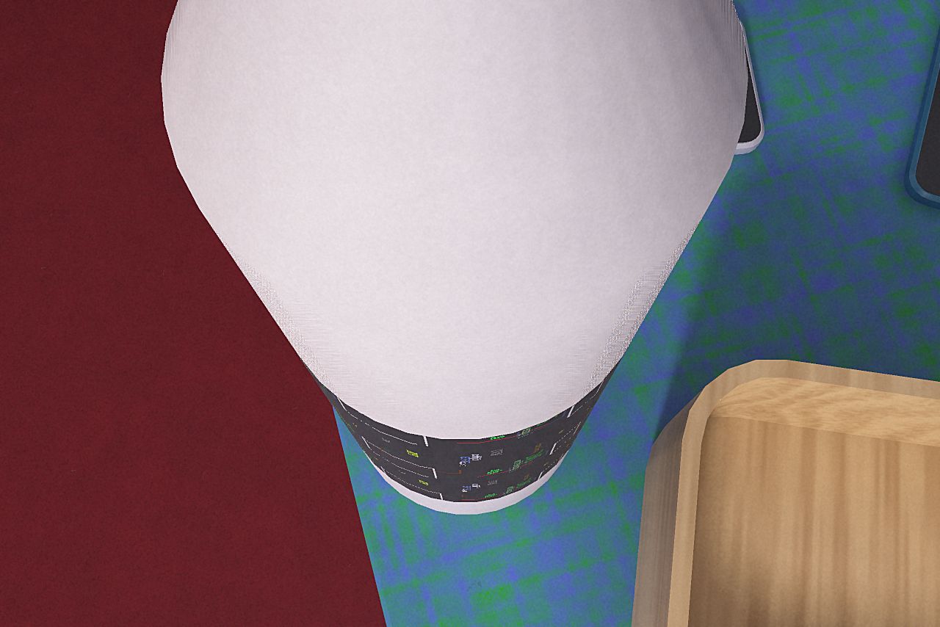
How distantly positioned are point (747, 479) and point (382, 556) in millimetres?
141

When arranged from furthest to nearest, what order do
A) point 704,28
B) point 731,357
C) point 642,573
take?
point 731,357 → point 642,573 → point 704,28

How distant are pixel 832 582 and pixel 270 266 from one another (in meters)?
0.283

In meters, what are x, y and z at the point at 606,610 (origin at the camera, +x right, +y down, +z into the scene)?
(0.050, 0.109, 0.332)

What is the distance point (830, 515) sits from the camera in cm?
33.9

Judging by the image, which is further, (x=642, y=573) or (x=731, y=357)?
(x=731, y=357)

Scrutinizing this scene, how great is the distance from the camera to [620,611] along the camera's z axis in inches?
13.06

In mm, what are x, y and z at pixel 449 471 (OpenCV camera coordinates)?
(-6, 42, 240)

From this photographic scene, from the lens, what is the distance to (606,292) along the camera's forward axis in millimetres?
124

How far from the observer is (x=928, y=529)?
13.29 inches

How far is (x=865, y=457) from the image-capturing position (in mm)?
346

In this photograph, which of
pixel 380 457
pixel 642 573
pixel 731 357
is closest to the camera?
pixel 380 457

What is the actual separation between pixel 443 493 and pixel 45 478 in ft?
3.646

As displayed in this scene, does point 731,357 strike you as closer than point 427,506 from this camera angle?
No

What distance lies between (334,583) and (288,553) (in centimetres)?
7.3

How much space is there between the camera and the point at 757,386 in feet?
0.999

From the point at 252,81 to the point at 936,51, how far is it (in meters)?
0.385

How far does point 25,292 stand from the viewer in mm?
1312

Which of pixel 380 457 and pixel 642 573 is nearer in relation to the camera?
pixel 380 457

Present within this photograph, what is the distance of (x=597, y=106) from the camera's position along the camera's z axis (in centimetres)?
10.4

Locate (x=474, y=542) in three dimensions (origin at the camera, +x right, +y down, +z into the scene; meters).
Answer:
(0.002, 0.086, 0.340)

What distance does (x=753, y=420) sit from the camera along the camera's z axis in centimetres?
35.1

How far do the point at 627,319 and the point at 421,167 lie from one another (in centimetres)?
5.9
